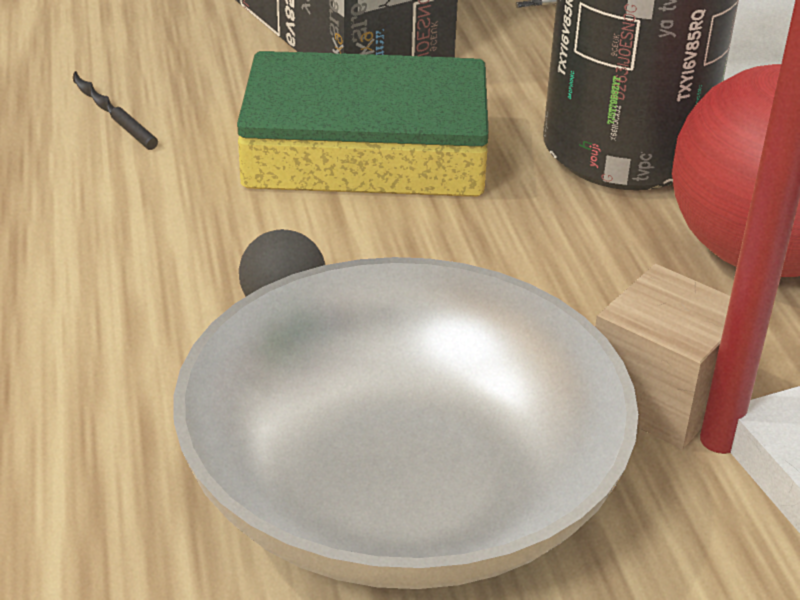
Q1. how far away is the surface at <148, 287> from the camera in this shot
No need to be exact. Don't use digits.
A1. forty-four centimetres

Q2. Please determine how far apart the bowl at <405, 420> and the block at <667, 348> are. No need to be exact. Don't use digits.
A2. eight centimetres

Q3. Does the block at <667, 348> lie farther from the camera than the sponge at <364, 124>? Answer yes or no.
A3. no

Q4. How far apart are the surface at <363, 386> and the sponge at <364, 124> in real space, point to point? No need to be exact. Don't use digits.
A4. twelve centimetres

